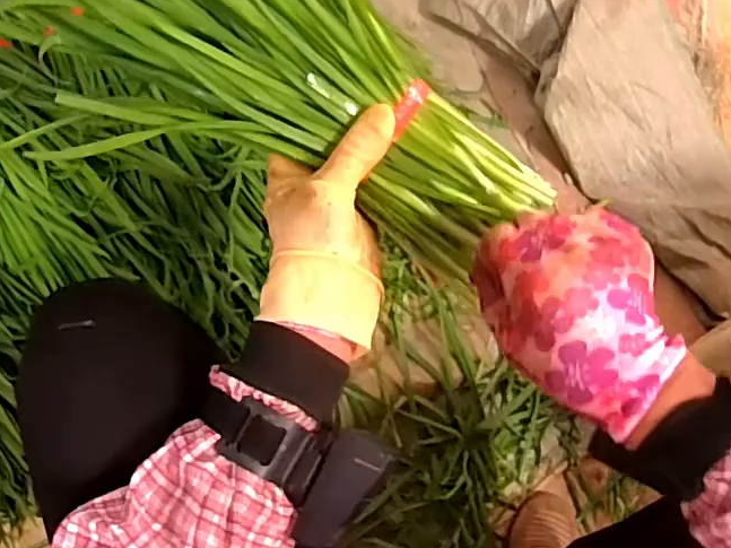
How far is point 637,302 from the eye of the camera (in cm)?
33.6

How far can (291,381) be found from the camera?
378 millimetres

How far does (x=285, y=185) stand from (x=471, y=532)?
1.688 feet

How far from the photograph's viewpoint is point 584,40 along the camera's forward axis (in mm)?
885

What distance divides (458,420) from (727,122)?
69.7 centimetres

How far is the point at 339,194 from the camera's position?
1.246ft

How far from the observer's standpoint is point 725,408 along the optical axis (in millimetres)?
310

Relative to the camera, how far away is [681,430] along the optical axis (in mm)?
315

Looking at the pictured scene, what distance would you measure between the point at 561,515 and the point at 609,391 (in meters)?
0.51

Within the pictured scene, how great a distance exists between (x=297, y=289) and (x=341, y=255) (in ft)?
0.10

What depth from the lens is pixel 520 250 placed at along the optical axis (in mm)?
346

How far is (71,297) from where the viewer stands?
0.41 meters

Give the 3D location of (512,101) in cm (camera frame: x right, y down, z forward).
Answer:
(20.7, -24.0, 94.8)

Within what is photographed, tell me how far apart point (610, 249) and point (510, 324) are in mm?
63

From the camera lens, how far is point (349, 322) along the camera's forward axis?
38.1 centimetres

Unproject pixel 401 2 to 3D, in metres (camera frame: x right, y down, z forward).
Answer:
(0.052, -0.395, 0.967)

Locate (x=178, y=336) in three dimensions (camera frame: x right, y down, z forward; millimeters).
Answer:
(-116, 40, 423)
